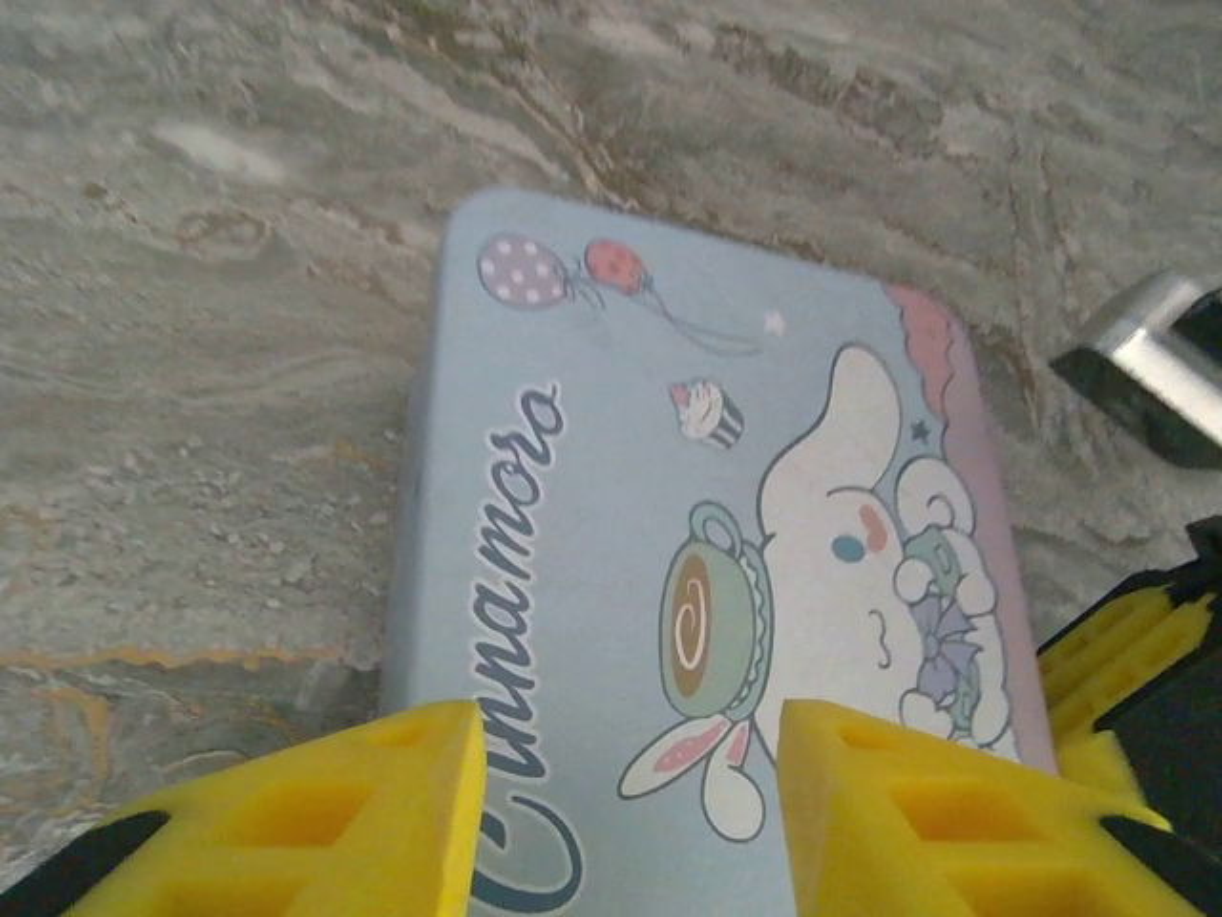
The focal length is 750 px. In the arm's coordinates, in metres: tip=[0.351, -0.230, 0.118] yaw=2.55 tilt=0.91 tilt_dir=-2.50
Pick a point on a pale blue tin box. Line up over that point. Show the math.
Pale blue tin box: at (701, 488)
Spot straight below the gripper: (567, 747)
Error right in the picture ≈ 0.024 m
Error up in the picture ≈ 0.045 m
Picture right, in the arm's axes = (cos(yaw), sin(yaw)) = (cos(2.55), sin(2.55)) = (-0.830, 0.558)
Picture up, in the arm's axes = (-sin(yaw), cos(yaw)) = (-0.558, -0.830)
Move = error right · picture right + error up · picture up = 0.024 · (-0.830, 0.558) + 0.045 · (-0.558, -0.830) = (-0.045, -0.024) m
Goal = tip + move = (0.351, -0.230) + (-0.045, -0.024) = (0.306, -0.254) m
Length of the move = √((-0.045)² + (-0.024)²) = 0.051 m
Already lined up (within 0.02 m)? 0.051 ≥ 0.02, so no
